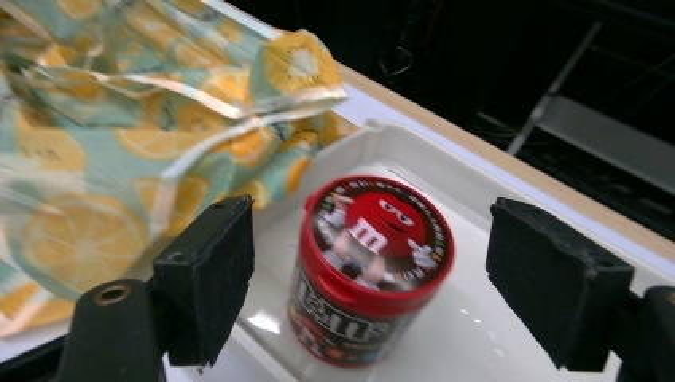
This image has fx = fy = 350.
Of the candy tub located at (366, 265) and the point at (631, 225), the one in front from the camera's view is the candy tub located at (366, 265).
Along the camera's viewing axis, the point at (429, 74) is 67 inches out.
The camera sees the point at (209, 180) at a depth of 6 inches.
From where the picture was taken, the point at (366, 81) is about 19 inches away.
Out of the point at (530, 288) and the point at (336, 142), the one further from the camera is the point at (336, 142).
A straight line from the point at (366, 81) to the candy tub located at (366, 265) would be 15 inches long.
